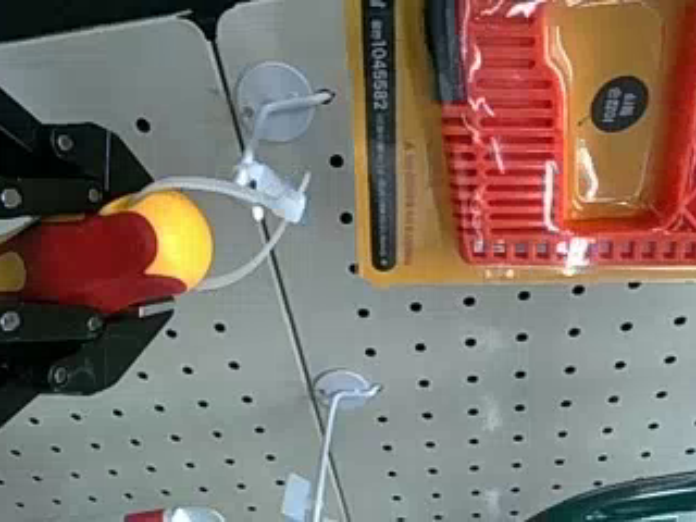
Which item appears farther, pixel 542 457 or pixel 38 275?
pixel 542 457

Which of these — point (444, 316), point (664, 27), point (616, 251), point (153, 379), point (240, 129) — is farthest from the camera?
point (153, 379)

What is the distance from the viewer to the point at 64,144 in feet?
0.382

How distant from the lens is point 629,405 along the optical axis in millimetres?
291

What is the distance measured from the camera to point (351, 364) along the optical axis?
28.1 centimetres

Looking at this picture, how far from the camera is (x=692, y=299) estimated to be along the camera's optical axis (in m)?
0.248

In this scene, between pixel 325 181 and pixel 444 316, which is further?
pixel 444 316

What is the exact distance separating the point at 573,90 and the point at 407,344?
18.1cm

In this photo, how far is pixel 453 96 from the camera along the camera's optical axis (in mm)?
115

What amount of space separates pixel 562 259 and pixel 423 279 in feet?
0.141

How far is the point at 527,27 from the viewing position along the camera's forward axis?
0.347ft

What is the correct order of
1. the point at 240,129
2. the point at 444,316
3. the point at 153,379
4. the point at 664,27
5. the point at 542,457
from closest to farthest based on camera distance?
the point at 664,27 < the point at 240,129 < the point at 444,316 < the point at 153,379 < the point at 542,457

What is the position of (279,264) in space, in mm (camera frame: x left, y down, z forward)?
(35, 2, 247)

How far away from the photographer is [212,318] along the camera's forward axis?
267 millimetres

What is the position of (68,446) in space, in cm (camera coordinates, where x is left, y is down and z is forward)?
(19.2, 12.8, 32.9)

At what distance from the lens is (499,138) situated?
4.70 inches

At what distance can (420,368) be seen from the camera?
28.1 centimetres

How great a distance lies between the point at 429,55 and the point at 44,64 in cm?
17.5

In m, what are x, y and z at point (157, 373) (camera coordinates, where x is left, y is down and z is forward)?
(0.116, 0.068, 0.290)

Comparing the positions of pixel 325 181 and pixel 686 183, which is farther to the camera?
pixel 325 181

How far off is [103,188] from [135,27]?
10.4 cm

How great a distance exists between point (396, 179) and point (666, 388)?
0.255 metres

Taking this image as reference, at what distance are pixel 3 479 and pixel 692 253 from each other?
44.5 centimetres
